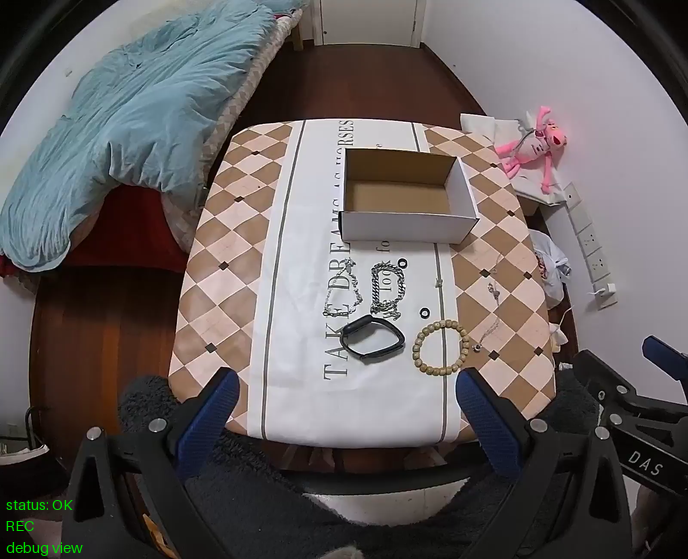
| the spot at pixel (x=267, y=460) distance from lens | 11.2 inches |
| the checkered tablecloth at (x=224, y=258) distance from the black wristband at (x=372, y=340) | 9.6 inches |
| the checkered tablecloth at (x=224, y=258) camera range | 14.3 inches |
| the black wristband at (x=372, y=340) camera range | 12.8 inches |
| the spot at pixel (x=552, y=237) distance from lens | 30.7 inches |
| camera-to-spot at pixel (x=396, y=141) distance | 17.5 inches |
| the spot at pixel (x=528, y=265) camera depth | 14.0 inches |
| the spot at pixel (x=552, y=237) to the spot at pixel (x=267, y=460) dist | 44.5 inches |
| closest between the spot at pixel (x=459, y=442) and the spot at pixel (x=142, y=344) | the spot at pixel (x=459, y=442) |
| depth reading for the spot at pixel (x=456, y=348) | 12.6 inches |
